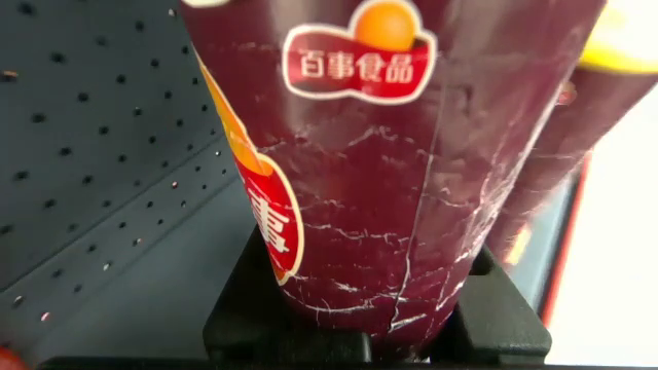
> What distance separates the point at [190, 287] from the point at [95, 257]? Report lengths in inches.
roughly 2.8 inches
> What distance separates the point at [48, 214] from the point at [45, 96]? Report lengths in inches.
roughly 3.0 inches
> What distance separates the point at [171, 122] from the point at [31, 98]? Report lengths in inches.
roughly 3.4 inches
